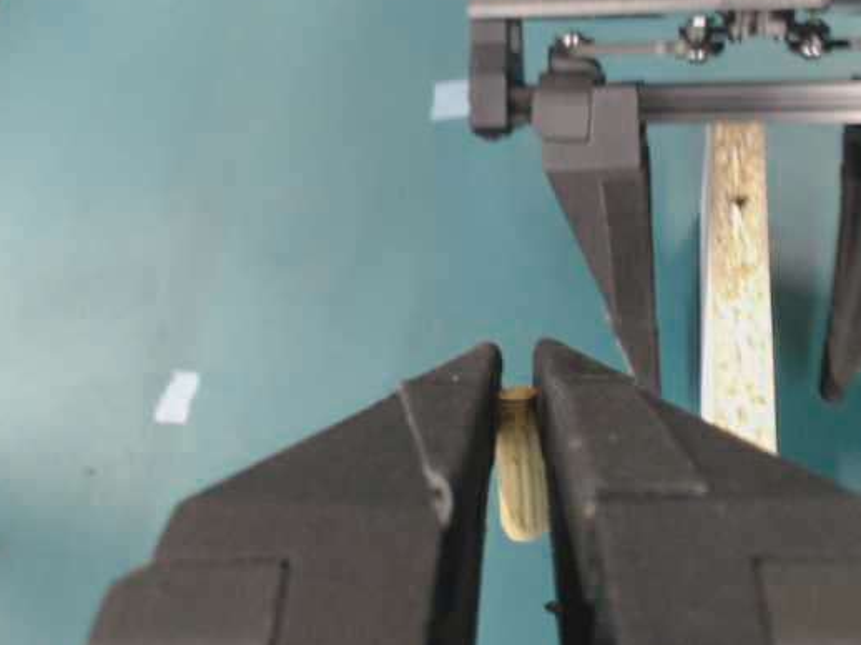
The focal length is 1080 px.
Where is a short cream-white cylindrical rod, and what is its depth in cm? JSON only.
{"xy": [519, 487], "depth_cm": 15.2}
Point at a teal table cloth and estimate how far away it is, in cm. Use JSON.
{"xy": [235, 170], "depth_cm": 39.7}
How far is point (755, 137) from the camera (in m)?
0.341
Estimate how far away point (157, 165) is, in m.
0.404
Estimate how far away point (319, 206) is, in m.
0.382
